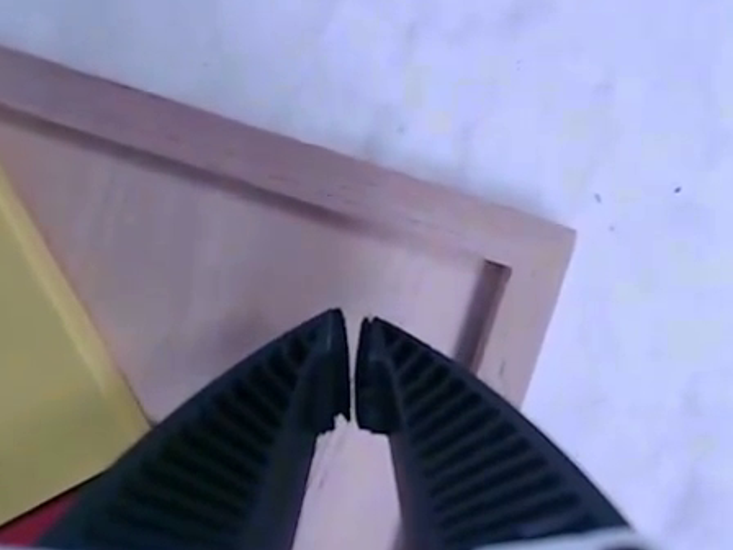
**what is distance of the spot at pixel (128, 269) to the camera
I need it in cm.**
14.0 cm

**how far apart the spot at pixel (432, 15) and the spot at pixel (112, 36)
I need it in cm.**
5.9 cm

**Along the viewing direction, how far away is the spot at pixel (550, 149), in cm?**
13.9 cm

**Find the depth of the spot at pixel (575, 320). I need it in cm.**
14.2 cm

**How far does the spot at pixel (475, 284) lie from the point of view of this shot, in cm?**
14.1 cm

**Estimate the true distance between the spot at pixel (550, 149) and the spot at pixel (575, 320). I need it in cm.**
3.3 cm

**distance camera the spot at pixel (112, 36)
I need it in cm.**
13.6 cm

